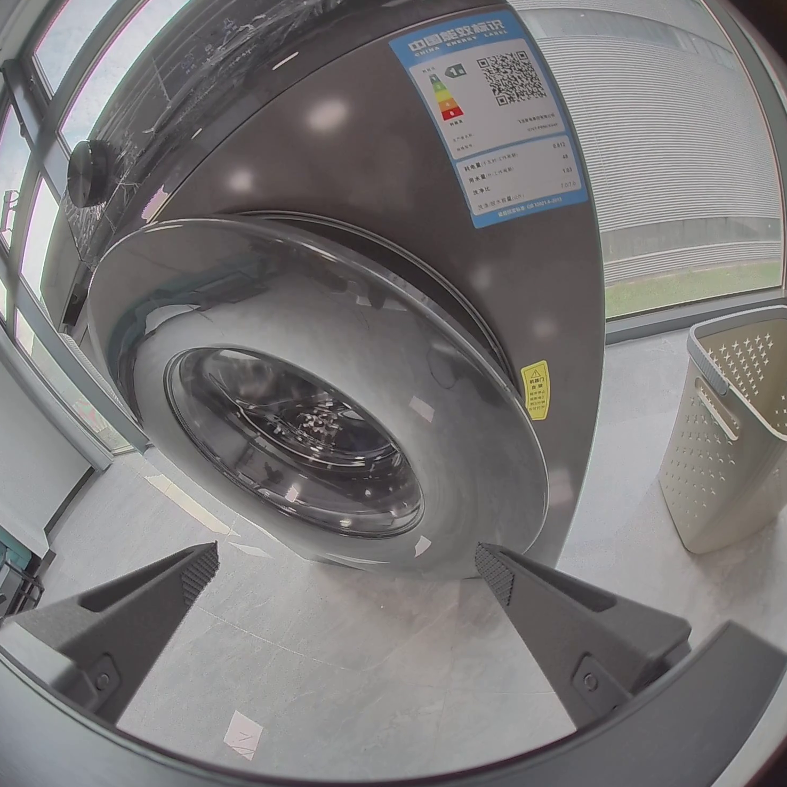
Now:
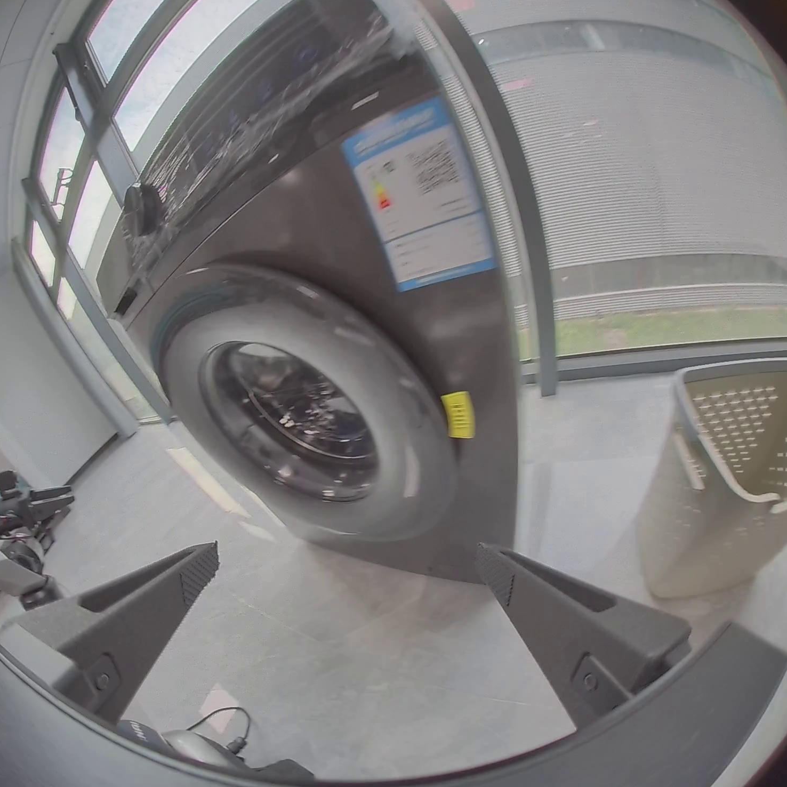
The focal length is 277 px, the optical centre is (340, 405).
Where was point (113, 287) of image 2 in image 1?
[60, 291]
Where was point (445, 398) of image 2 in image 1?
[523, 372]
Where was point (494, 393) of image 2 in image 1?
[578, 357]
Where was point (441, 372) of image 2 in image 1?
[520, 335]
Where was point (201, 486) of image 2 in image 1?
[188, 515]
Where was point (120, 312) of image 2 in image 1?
[70, 321]
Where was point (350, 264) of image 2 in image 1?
[400, 194]
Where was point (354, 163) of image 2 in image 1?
[409, 63]
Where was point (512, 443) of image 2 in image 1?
[587, 417]
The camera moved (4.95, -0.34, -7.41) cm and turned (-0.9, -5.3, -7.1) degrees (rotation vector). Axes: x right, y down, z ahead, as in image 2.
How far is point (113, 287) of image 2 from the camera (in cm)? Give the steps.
Match in image 1: (60, 291)
Lens distortion: too large to triangulate
Depth by eye ≈ 34.6 cm
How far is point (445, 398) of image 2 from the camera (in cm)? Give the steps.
Match in image 1: (523, 372)
Lens distortion: too large to triangulate
Depth by eye ≈ 23.1 cm
